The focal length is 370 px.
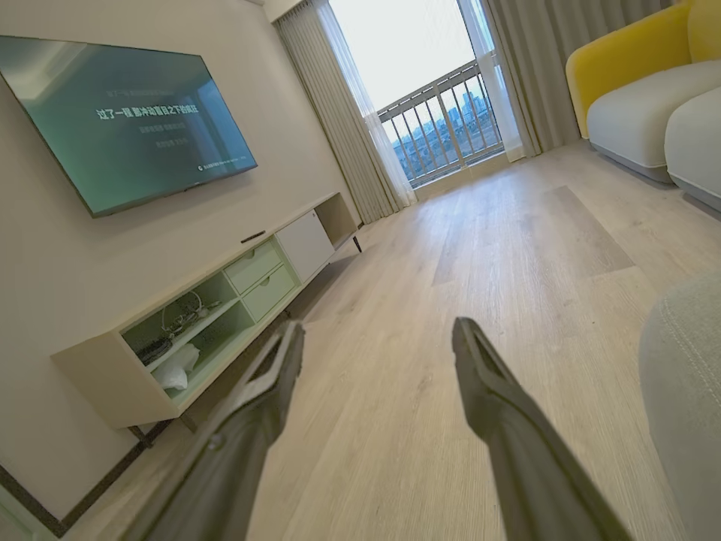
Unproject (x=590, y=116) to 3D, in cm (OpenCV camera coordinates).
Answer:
(144.3, -96.3, 226.9)

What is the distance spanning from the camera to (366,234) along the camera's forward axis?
3.44m

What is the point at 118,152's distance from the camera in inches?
62.38

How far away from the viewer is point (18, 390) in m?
1.14

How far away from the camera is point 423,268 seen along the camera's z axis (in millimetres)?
1927

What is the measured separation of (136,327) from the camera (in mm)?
1358

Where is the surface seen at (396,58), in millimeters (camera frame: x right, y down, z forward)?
(354, -2046, 3596)

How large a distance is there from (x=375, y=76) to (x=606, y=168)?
2.46 metres

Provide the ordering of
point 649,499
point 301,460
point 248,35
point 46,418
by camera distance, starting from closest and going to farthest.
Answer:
1. point 649,499
2. point 301,460
3. point 46,418
4. point 248,35

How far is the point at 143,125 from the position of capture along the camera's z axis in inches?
68.28

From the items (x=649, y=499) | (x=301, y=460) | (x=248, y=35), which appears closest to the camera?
(x=649, y=499)

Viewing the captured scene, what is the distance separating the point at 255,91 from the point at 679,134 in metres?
2.74

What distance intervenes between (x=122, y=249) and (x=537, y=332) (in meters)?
1.60

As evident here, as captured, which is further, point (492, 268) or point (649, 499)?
point (492, 268)

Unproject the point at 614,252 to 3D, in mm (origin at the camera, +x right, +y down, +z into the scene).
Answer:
(861, -59, 1229)

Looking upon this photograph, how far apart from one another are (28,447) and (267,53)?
328.8 centimetres

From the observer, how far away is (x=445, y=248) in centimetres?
205.9

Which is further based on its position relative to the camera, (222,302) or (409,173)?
(409,173)

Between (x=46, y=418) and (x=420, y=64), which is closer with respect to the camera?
(x=46, y=418)

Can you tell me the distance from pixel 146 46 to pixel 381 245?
1.85 metres

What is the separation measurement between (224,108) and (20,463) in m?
1.99

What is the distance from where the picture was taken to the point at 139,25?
205.9 centimetres

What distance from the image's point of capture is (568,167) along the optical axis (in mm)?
2493
